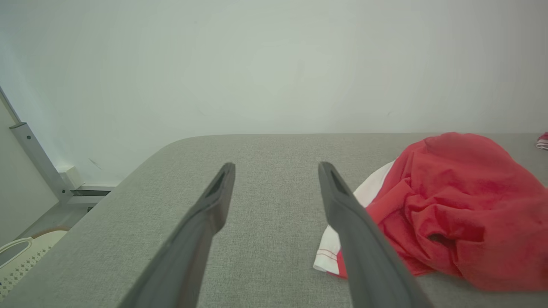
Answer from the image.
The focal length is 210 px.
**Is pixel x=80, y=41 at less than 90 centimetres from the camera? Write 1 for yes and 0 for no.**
1

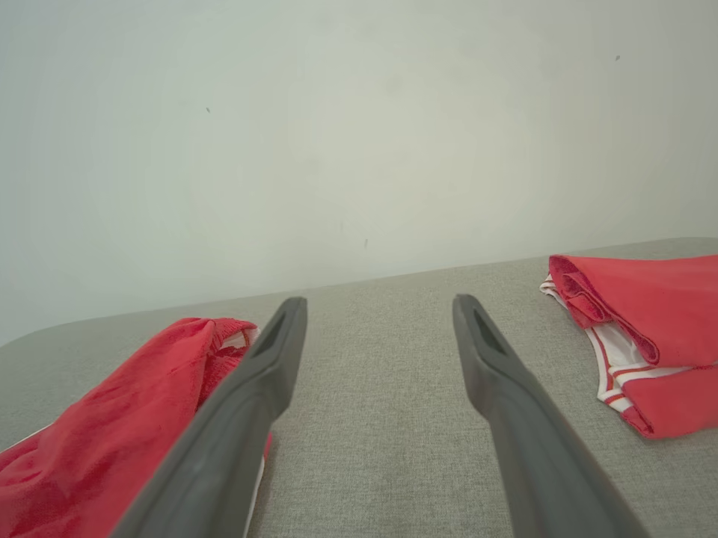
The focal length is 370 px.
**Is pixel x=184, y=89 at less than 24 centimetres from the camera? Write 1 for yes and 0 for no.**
0

